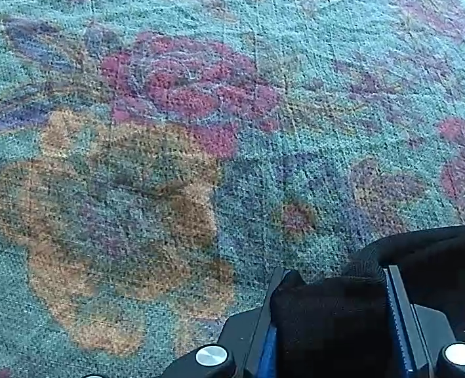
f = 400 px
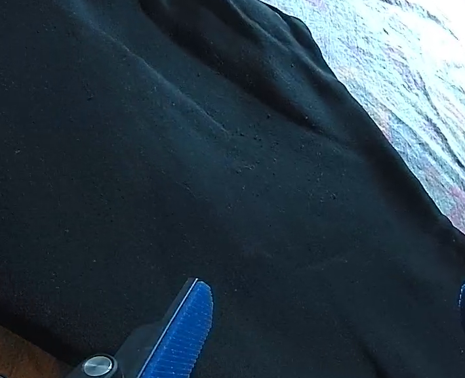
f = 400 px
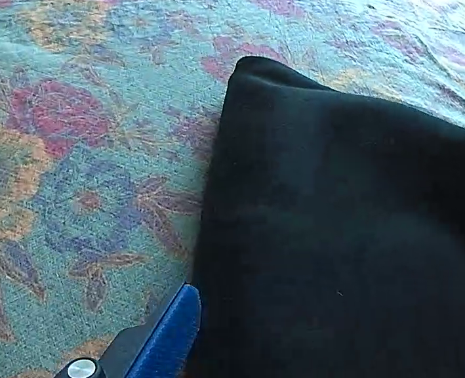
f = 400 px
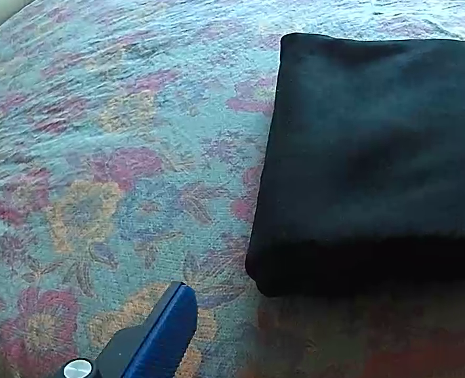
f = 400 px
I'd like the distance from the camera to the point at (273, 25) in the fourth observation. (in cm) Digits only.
50.3
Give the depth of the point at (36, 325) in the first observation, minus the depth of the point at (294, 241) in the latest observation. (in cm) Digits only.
-8.5
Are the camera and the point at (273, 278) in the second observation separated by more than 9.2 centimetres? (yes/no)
Yes
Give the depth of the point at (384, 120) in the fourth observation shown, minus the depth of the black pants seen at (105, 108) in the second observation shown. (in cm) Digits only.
9.7
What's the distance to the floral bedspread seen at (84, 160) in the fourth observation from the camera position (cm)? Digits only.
35.8
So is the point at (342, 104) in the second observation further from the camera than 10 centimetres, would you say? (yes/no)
Yes
